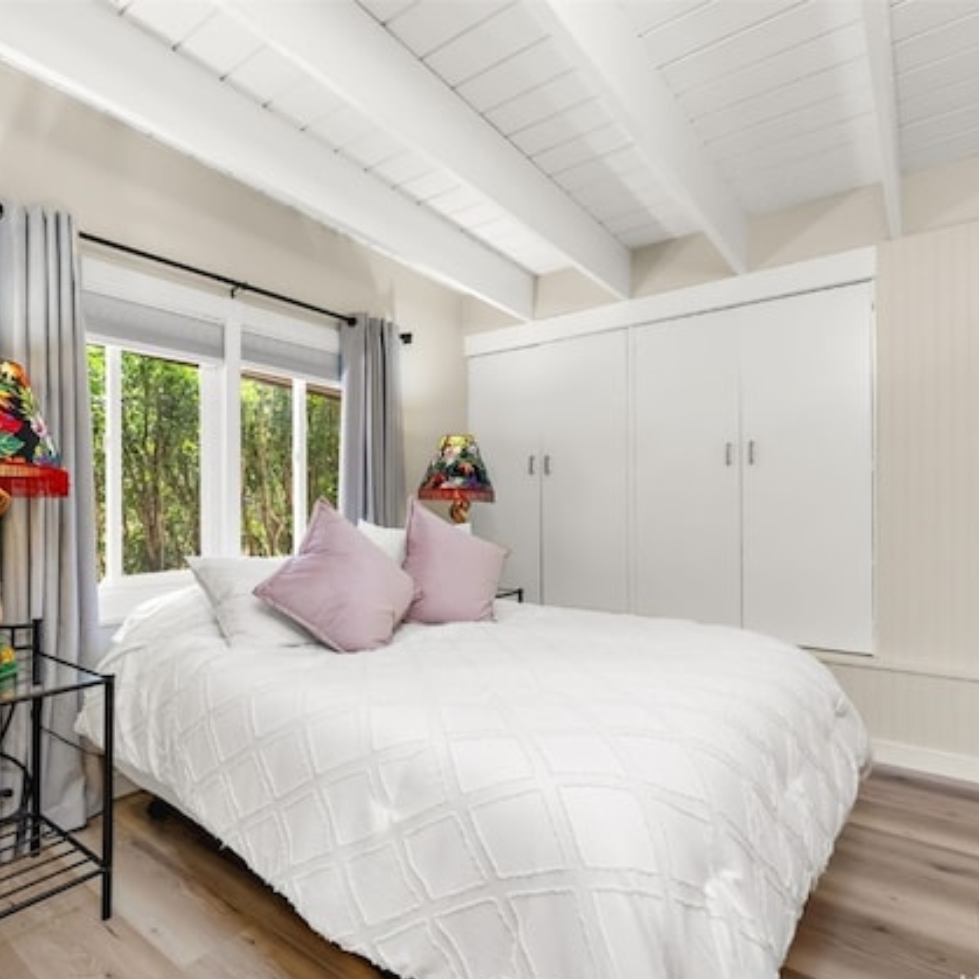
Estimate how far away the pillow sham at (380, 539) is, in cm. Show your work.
Edge pixels: (358, 521), (403, 561)
Actual span: about 23.5 cm
Span in pixels = sqrt((403 - 358)^2 + (561 - 521)^2) = 60 px
Focal length: about 680 px
Distance from the camera = focal length * actual span / span in pixels = 680 * 23.5 / 60 = 266.3 cm
